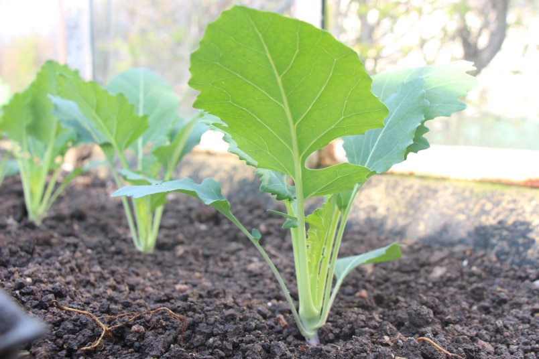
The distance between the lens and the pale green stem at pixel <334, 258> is 34.9 centimeters.
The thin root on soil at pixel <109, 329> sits 31.8 centimeters from the camera.
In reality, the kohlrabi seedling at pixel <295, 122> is 17.1 centimeters wide.
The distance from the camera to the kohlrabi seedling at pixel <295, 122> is 28.8 centimeters.
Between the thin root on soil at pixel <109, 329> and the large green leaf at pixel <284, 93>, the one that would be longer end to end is the large green leaf.
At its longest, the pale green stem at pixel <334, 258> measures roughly 9.0 centimeters.
